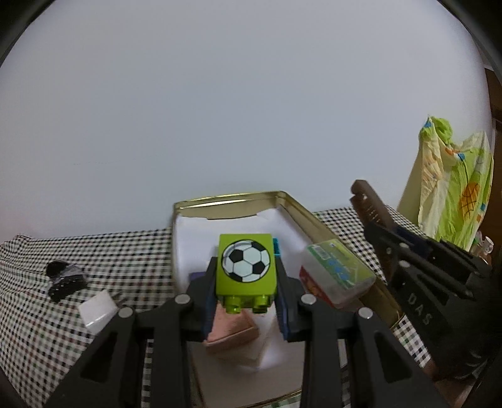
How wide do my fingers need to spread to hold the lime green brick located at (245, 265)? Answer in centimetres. 3.3 cm, roughly.
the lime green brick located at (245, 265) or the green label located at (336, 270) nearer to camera The lime green brick, it seems.
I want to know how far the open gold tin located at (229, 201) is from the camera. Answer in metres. Approximately 0.327 m.
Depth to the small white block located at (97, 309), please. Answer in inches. 5.5 in, roughly.
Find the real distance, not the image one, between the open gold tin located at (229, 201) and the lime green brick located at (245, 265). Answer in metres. That's roughly 0.231 m.
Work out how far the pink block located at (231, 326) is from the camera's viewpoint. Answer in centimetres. I'd estimate 12.4 cm.
